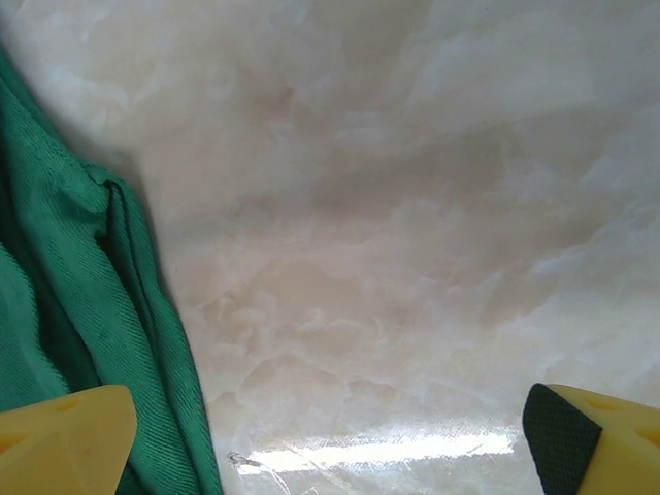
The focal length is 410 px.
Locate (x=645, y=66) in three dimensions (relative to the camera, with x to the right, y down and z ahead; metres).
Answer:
(0.100, -0.059, 0.128)

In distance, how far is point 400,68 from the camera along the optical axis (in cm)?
14.7

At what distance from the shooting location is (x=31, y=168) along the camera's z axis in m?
0.183

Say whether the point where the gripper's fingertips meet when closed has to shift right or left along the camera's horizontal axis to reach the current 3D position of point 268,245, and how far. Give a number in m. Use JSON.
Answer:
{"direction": "left", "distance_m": 0.026}

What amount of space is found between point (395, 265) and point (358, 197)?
29 millimetres

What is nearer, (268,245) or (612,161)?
(612,161)

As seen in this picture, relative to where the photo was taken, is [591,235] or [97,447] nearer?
[97,447]

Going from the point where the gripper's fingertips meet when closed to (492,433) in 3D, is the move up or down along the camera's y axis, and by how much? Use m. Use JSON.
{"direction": "down", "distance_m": 0.032}

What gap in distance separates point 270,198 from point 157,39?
0.280ft

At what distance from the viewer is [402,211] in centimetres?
15.1

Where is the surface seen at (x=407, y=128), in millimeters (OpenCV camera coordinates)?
(28, -45, 148)

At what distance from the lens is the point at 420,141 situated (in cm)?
14.7

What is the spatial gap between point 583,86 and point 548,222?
0.046 m

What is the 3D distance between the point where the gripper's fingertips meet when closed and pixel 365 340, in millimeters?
67

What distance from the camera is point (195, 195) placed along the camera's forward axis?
0.173 meters

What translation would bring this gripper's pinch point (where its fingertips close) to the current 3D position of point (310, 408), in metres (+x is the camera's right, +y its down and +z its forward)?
(-0.009, 0.029, 0.074)

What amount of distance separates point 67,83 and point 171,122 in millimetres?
59

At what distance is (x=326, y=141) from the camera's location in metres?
0.156

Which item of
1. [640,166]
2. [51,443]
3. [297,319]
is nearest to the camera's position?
[51,443]

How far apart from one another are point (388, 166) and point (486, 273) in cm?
5.3

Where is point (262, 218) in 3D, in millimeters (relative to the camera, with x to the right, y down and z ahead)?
(-28, -14, 165)

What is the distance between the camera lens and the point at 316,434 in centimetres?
16.7

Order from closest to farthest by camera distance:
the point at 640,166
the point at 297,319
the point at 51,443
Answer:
1. the point at 51,443
2. the point at 640,166
3. the point at 297,319

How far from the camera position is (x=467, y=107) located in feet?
0.466

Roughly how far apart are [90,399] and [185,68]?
139 millimetres

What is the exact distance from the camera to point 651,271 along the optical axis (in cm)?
13.2
